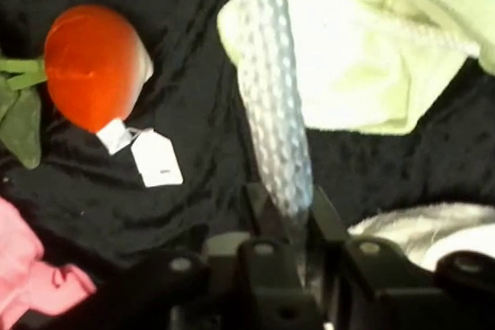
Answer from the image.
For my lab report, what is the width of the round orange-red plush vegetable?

7.1 cm

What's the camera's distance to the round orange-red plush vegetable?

37.8 cm

